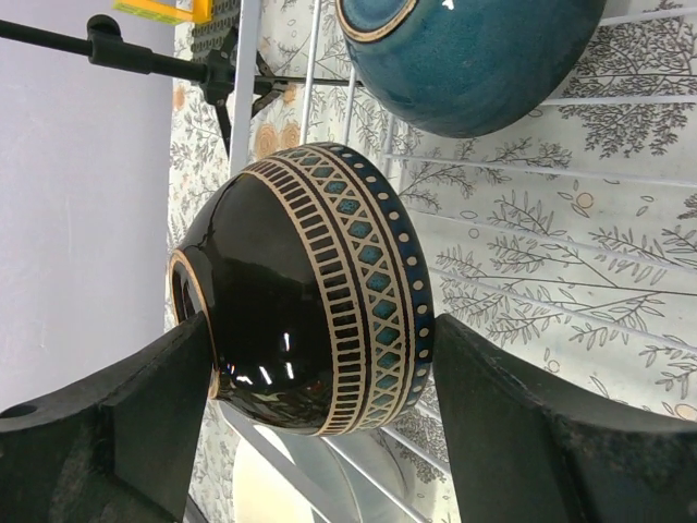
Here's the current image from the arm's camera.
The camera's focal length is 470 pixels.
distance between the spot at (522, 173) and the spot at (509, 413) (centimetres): 19.0
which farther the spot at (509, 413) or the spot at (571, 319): spot at (571, 319)
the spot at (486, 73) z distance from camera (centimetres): 19.4
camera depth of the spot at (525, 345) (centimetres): 25.3
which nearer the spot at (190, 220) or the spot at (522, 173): spot at (522, 173)
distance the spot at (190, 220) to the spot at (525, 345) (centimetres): 44.7
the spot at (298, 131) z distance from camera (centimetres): 39.7
